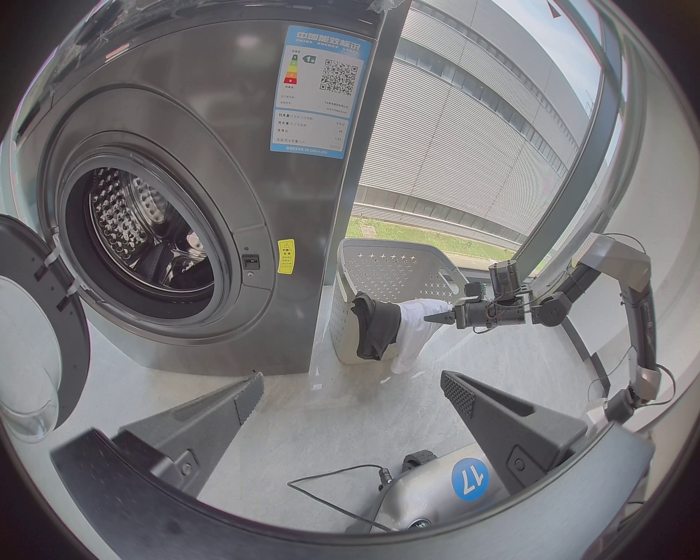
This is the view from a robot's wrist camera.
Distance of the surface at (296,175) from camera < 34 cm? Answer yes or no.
yes
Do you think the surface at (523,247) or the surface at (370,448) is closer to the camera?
the surface at (370,448)
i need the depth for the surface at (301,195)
18.1 cm
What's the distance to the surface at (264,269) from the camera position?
24.2 cm
